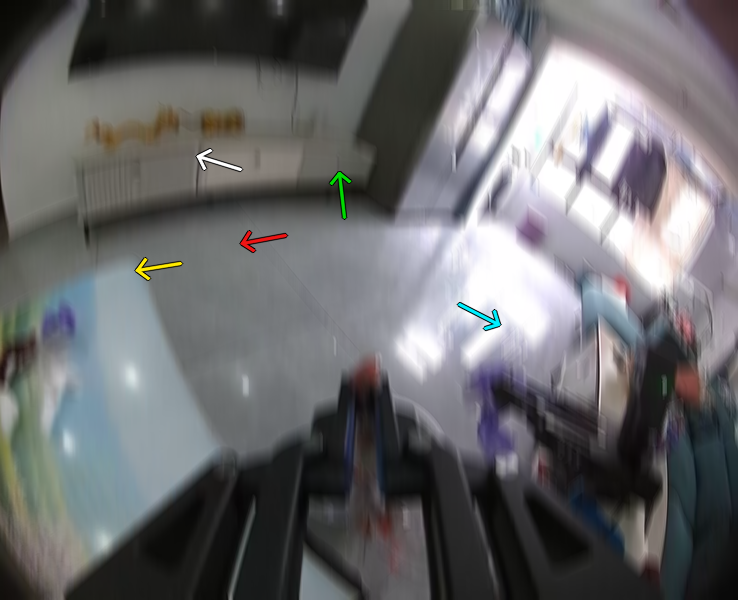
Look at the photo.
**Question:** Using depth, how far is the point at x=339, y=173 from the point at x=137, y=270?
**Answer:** 1.63 m

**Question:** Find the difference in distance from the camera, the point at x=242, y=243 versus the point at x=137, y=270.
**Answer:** 0.88 m

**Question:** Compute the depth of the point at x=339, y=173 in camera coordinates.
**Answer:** 1.70 m

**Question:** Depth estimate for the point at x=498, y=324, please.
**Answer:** 1.47 m

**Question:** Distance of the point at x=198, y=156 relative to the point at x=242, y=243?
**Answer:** 0.51 m

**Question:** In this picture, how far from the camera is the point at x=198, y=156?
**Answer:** 1.02 m

